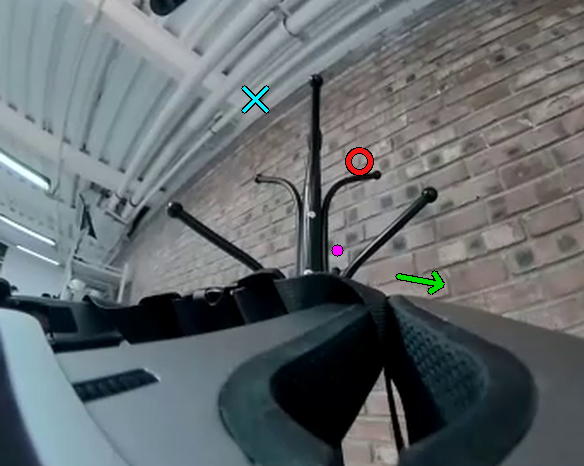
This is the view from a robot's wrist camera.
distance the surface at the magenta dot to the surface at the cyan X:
105.8 cm.
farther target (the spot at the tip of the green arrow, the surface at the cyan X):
The surface at the cyan X.
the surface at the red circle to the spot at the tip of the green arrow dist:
44.2 cm.
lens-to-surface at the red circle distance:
74.9 cm.
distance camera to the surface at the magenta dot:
72.3 cm.
